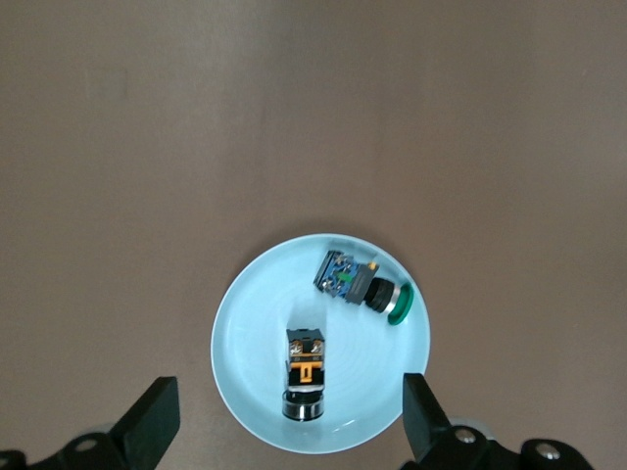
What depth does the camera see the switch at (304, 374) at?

288 mm

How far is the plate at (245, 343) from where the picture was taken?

320 mm

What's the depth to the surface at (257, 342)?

322 mm

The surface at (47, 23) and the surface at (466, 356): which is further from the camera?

the surface at (466, 356)

